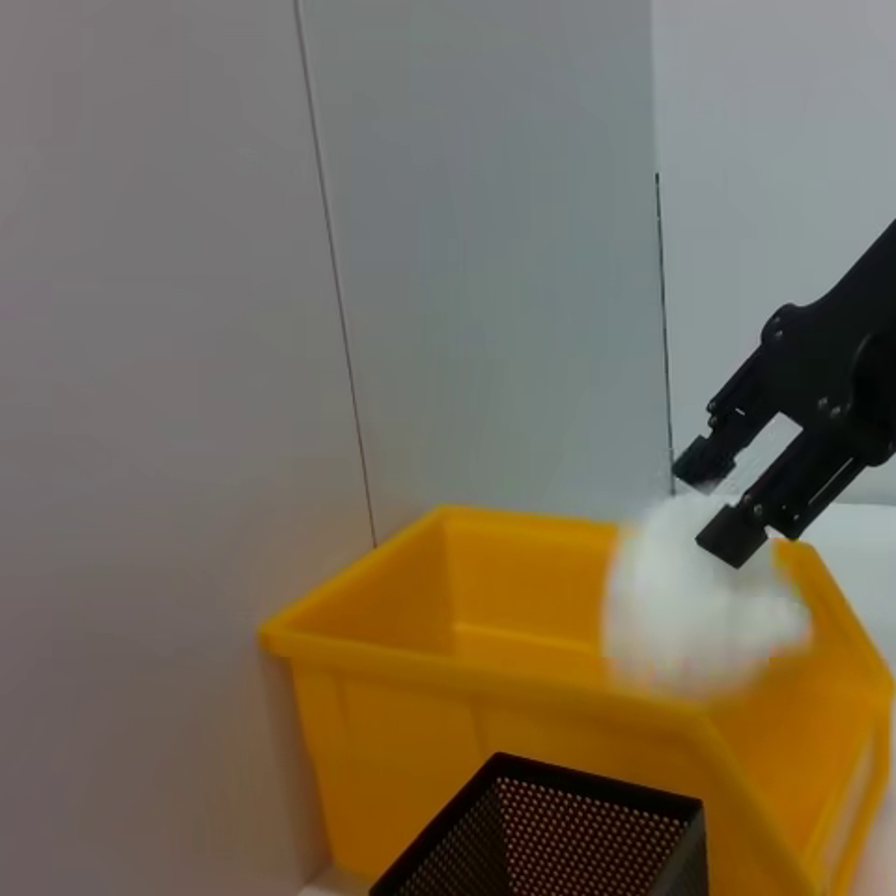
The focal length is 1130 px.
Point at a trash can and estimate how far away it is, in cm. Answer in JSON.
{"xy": [476, 644], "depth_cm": 55.6}
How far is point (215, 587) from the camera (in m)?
0.423
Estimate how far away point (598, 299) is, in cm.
73.9
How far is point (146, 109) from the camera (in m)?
0.380
